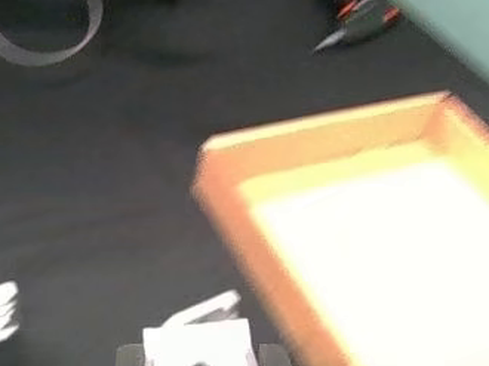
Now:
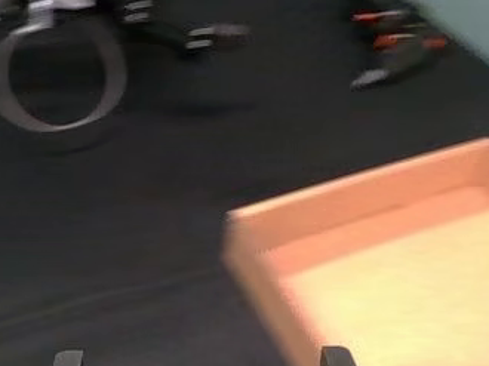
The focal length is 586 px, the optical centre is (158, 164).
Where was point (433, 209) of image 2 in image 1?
[385, 157]
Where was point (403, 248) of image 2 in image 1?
[357, 188]
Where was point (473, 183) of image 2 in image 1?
[422, 137]
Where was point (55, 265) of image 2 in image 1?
[33, 186]
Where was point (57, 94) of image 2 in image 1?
[34, 33]
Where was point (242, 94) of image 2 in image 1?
[213, 46]
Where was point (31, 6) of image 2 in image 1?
out of view
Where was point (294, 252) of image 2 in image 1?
[258, 186]
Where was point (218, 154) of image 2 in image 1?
[190, 98]
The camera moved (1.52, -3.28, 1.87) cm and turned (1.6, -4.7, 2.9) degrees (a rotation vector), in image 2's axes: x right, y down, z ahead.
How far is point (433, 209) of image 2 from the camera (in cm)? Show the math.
In image 1: (385, 157)
Lens distortion: small
Without the rotation = (385, 157) rotated by (-1.6, 4.7, -2.9) degrees = (442, 160)
Parallax in y = 160 - 209 = -49 px
Pixels from centre = 160 - 164 = -4 px
Depth = (focal length * move down - pixels from centre * move ahead) / parallax = (586 * (-3.28) - (-4) * 1.87) / (-49) = (-1922.08 - (-7.48)) / (-49) = -1914.6 / (-49) = 39.1 cm
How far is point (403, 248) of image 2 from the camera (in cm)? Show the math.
In image 1: (357, 188)
Lens distortion: small
Without the rotation = (357, 188) rotated by (-1.6, 4.7, -2.9) degrees = (414, 194)
Parallax in y = 194 - 248 = -54 px
Pixels from centre = 194 - 164 = 30 px
Depth = (focal length * move down - pixels from centre * move ahead) / parallax = (586 * (-3.28) - 30 * 1.87) / (-54) = (-1922.08 - 56.1) / (-54) = -1978.18 / (-54) = 36.6 cm
